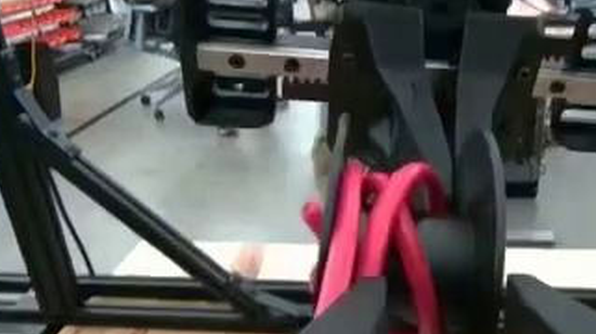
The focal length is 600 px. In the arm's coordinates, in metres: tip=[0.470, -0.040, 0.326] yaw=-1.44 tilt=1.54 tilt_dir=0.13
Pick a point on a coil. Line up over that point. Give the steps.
Coil: pixel (359, 247)
Going straight down, the gripper lands: below the picture
Error right in the picture ≈ -0.016 m
Error up in the picture ≈ 0.017 m
Picture right, in the arm's axes = (cos(yaw), sin(yaw)) = (cos(-1.44), sin(-1.44)) = (0.130, -0.991)
Picture up, in the arm's axes = (-sin(yaw), cos(yaw)) = (0.991, 0.130)
Move = error right * picture right + error up * picture up = -0.016 * (0.130, -0.991) + 0.017 * (0.991, 0.130) = (0.015, 0.018) m
Goal = tip + move = (0.470, -0.040) + (0.015, 0.018) = (0.485, -0.022) m
Distance to move = sqrt(0.015^2 + 0.018^2) = 0.023 m
Lined up already (within 0.02 m)? 0.023 >= 0.02, so no
